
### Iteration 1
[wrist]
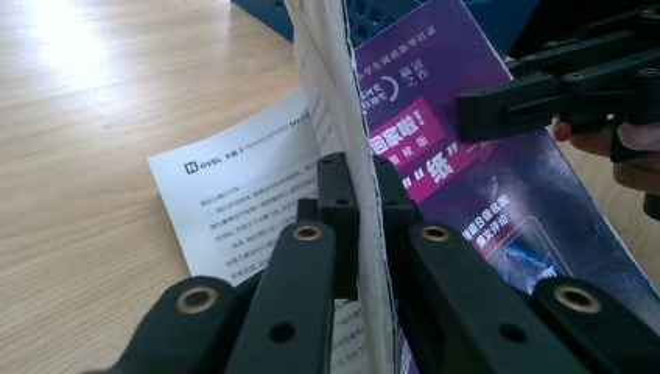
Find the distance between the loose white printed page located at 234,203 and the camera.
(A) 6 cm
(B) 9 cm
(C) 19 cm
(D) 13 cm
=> C

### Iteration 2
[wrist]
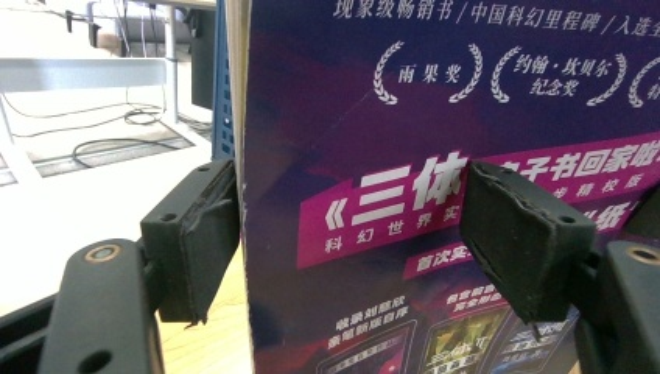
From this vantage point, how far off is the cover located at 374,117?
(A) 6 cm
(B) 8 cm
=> B

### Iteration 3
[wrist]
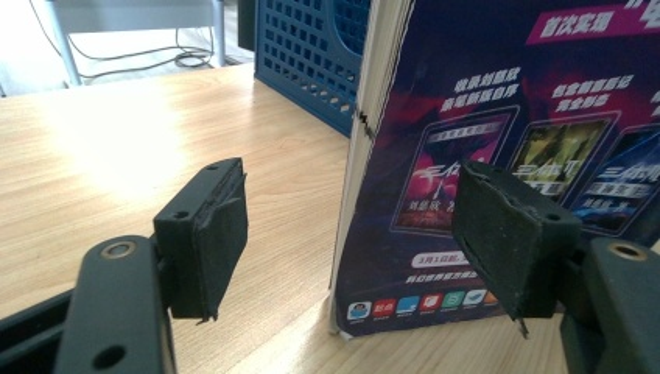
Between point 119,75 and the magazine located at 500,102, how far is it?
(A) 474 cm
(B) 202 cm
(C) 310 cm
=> B

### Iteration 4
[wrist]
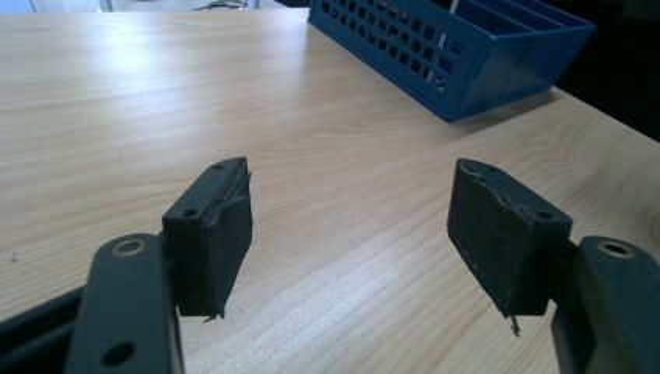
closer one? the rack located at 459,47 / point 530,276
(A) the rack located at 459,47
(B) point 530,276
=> B
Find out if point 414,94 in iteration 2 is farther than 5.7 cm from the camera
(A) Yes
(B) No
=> A
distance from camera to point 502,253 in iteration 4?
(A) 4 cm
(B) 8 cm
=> B
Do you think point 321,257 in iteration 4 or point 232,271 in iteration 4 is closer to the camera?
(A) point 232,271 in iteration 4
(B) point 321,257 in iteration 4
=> A
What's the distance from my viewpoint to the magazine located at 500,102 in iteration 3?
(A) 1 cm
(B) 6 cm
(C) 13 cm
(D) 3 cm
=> C
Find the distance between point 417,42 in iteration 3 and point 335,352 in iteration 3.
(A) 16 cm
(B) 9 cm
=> A
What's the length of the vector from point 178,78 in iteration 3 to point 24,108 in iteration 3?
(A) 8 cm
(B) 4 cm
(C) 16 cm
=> C
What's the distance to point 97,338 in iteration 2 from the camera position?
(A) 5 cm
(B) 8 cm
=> A
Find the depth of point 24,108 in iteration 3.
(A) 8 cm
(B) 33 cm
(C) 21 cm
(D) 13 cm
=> B
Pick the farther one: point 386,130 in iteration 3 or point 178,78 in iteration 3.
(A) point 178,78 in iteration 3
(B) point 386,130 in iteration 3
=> A
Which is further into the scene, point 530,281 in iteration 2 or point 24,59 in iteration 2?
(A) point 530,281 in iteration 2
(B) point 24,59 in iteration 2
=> B
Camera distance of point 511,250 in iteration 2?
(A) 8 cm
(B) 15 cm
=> A
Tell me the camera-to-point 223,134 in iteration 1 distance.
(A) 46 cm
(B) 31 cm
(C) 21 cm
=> C
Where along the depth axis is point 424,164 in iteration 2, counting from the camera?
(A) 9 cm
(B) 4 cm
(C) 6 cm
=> A
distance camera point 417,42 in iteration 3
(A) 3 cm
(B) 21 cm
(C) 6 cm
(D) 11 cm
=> D
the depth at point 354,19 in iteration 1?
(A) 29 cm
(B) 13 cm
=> A
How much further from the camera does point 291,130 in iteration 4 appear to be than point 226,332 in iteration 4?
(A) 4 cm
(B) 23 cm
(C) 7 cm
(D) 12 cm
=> D
